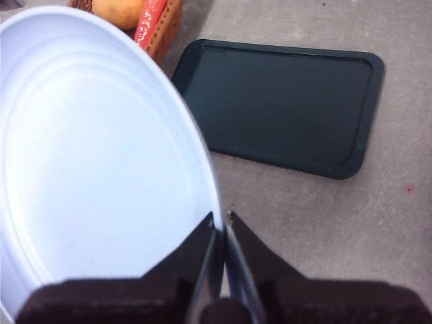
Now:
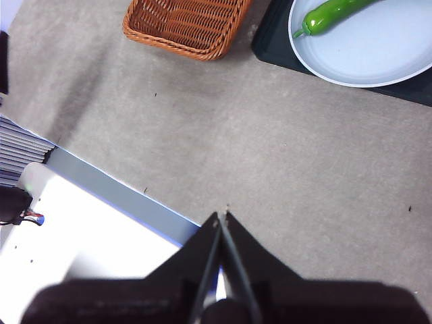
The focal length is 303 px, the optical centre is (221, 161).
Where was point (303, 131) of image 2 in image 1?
hidden
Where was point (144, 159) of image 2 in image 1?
hidden
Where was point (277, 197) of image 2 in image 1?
hidden
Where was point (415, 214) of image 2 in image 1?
hidden
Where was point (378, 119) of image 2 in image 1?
[284, 196]
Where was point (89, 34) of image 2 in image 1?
out of view
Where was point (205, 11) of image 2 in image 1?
hidden
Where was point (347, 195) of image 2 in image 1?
hidden
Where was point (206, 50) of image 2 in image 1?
hidden
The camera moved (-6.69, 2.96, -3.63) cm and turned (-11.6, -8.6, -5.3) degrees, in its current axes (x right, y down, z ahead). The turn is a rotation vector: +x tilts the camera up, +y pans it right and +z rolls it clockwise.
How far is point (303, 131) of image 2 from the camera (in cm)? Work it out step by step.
Same point in image 1: hidden, so can't triangulate
Depth by eye: about 39.5 cm
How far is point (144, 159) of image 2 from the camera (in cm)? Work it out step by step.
Same point in image 1: hidden, so can't triangulate
Depth by eye: about 48.5 cm
